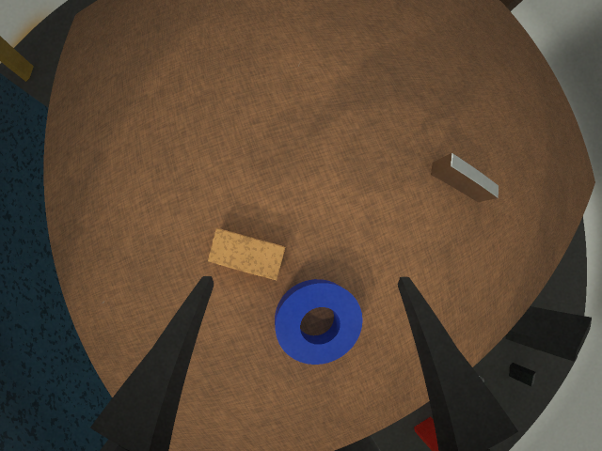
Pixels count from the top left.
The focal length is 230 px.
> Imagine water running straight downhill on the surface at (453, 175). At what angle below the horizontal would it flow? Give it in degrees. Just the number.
89
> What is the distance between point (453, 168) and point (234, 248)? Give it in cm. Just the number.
20.5
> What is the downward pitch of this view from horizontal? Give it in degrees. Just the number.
81
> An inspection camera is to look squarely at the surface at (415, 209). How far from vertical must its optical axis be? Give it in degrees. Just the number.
0
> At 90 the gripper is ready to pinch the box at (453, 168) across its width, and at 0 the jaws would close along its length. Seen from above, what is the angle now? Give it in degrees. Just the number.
18
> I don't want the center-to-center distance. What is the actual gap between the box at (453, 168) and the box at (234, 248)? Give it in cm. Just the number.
16.5
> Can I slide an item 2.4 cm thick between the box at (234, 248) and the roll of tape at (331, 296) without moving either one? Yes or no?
no
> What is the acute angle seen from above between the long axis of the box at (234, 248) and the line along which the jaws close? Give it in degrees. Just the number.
15
